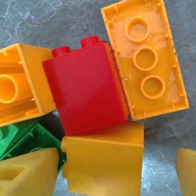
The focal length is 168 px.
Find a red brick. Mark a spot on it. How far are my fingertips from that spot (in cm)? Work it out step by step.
Where the fingertips would meet: pixel (117, 156), depth ≈ 9.3 cm
Red brick: pixel (86, 90), depth ≈ 7.7 cm
Forward = object depth - fingertip depth = 7.7 - 9.3 = -1.6 cm
Right of the fingertips ≈ -1.5 cm
Down from the fingertips ≈ -3.6 cm
Total distance = √(forward² + right² + down²) = √((-1.6)² + (-1.5)² + (-3.6)²) = 4.2 cm
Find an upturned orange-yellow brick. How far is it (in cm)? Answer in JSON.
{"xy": [145, 56], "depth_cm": 9.1}
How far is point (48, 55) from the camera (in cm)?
8.7
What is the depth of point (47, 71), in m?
0.078
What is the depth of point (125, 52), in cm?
9.3
